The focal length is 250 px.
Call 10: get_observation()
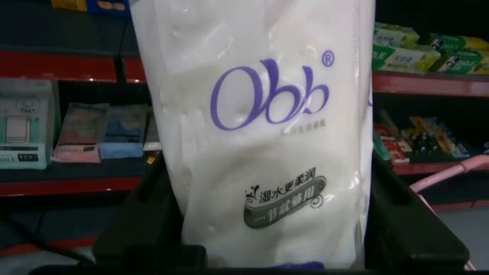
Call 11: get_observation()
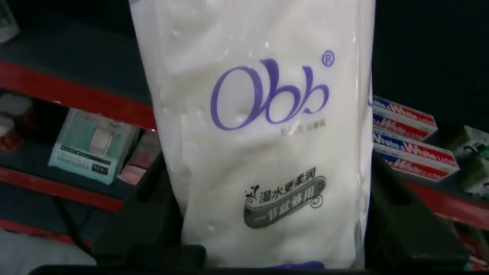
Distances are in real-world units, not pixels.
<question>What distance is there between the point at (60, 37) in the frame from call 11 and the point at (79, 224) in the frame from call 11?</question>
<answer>785 millimetres.</answer>
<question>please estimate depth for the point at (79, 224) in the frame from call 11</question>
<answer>933 millimetres.</answer>
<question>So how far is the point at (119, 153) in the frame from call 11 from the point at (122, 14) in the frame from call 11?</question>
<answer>373 millimetres.</answer>
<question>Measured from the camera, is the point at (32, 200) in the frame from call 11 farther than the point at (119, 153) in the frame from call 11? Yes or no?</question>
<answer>Yes.</answer>
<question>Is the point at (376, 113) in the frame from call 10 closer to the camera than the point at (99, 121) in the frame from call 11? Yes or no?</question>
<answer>No.</answer>
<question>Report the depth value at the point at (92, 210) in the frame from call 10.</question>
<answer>988 millimetres.</answer>
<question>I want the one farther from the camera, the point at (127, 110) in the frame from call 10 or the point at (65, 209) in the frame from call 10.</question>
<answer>The point at (65, 209) in the frame from call 10.</answer>
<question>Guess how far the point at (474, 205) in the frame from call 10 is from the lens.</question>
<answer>1359 millimetres.</answer>
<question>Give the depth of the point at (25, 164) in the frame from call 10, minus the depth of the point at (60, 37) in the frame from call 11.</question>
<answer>265 millimetres.</answer>
